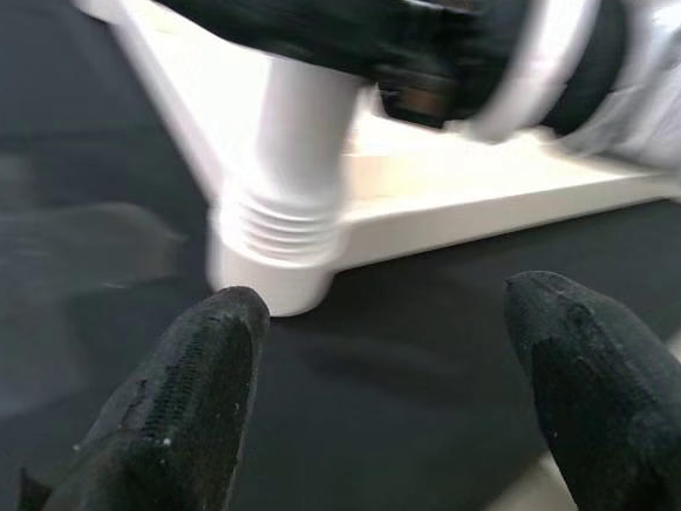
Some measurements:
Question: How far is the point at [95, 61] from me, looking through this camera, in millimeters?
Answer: 345 millimeters

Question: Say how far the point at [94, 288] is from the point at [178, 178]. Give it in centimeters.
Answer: 8.9 centimeters

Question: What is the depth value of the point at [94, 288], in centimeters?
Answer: 21.2 centimeters

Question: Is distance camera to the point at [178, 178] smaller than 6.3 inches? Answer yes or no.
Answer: no

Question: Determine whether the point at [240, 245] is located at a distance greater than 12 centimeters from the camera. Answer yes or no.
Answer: yes

